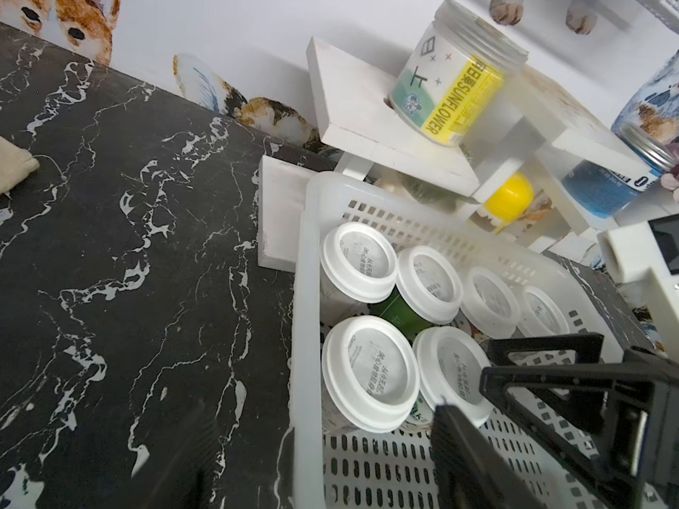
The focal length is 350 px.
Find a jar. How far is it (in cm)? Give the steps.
Position in the image: (462, 60)
Opposite edges: (414, 50), (489, 101)
Size in the image = √((489 − 414)² + (101 − 50)²) = 91 px
Real size ≈ 7.4 cm
Depth = focal length × real size / size in the image = 350 × 7.4 / 91 = 28.5 cm
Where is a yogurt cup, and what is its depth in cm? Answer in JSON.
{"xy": [367, 357], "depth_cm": 23.8}
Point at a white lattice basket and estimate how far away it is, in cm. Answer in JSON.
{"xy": [364, 501], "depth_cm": 25.5}
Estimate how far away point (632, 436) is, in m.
0.173
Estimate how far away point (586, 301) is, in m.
0.391
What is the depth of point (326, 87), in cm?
28.7
